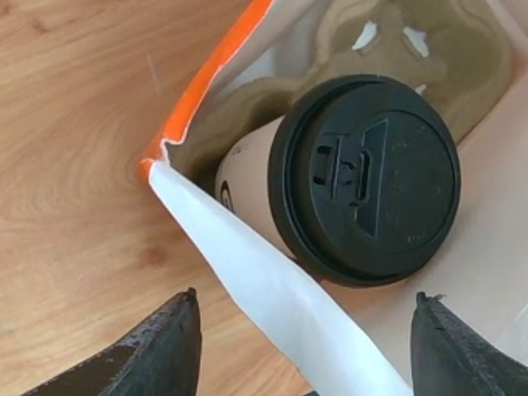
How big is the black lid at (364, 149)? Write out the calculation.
Actual size: about 8.8 cm
Edge pixels: (364, 76), (364, 284)
Size in pixels = 284 - 76 = 208 px
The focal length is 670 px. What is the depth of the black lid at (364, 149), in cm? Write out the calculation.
Distance from the camera = focal length * actual size / size in pixels = 670 * 8.8 / 208 = 28.3 cm
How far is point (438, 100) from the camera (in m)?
0.40
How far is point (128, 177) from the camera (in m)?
0.38
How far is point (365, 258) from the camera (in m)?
0.28
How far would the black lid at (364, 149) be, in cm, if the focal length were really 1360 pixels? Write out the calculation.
Distance from the camera = focal length * actual size / size in pixels = 1360 * 8.8 / 208 = 57.5 cm
